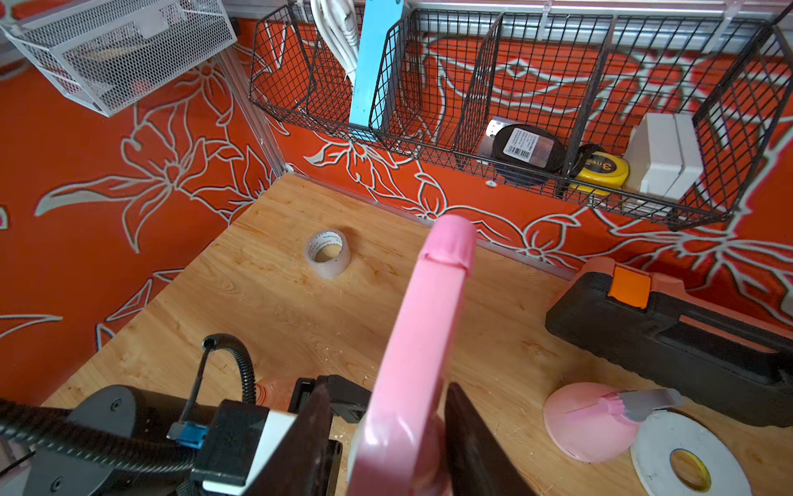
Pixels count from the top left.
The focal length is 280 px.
> Estimate the sideways and vertical offset of the pink bottle seen at (593, 417) from the gripper's line of sight.
[A] right: 21 cm; down: 19 cm [B] left: 21 cm; down: 19 cm [C] right: 21 cm; up: 19 cm [D] left: 21 cm; up: 19 cm
A
> Estimate how much forward motion is left before the fingertips draw level with the pink bottle seen at (593, 417).
[A] 12 cm [B] 17 cm
A
